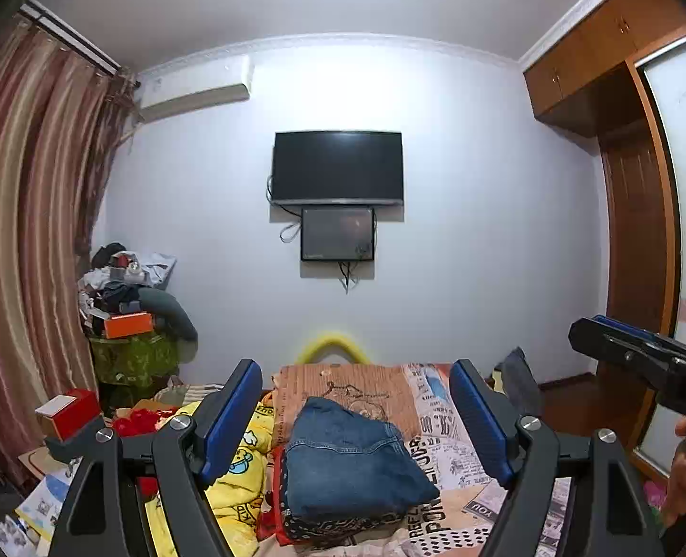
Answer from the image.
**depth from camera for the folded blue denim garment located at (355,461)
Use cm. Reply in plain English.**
Depth: 44 centimetres.

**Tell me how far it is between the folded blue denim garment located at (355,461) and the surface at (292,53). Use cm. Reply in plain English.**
About 219 centimetres.

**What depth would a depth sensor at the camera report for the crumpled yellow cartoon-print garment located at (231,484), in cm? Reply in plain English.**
Its depth is about 43 centimetres.

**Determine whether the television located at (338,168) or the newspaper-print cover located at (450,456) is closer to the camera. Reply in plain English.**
The newspaper-print cover is nearer.

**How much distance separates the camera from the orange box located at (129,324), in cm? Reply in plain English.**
Roughly 115 centimetres from the viewpoint.

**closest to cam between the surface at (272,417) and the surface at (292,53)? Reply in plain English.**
The closer one is the surface at (272,417).

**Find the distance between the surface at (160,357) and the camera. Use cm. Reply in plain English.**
Approximately 137 centimetres.

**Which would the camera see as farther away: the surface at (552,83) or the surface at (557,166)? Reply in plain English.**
the surface at (557,166)

